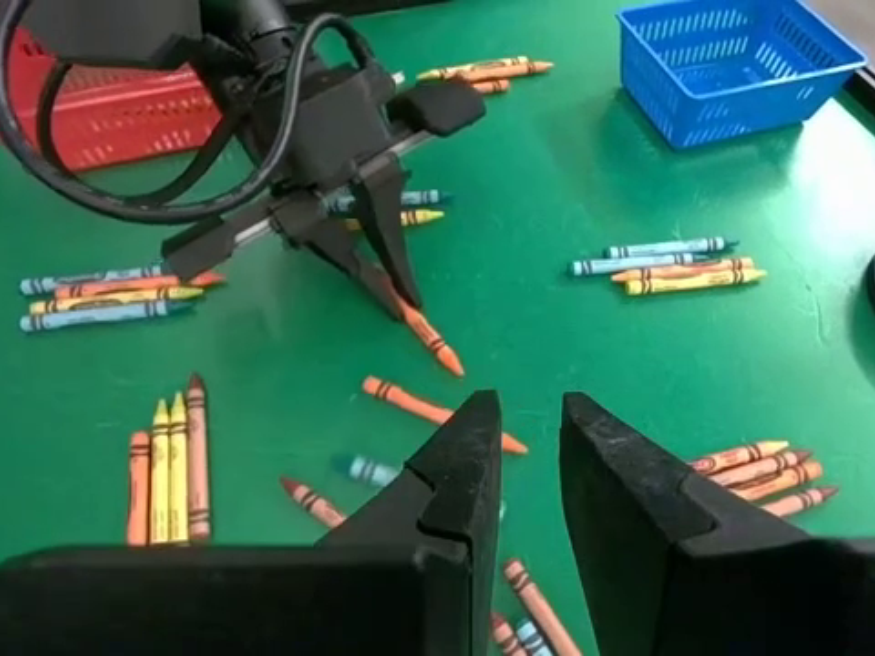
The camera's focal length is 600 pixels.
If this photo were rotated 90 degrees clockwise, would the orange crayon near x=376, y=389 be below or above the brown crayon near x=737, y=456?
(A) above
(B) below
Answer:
(A)
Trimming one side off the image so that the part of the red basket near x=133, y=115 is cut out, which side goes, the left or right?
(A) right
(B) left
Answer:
(B)
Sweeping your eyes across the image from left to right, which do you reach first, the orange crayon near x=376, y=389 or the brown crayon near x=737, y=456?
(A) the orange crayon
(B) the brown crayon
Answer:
(A)
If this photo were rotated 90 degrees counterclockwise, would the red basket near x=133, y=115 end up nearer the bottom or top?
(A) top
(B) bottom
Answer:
(B)
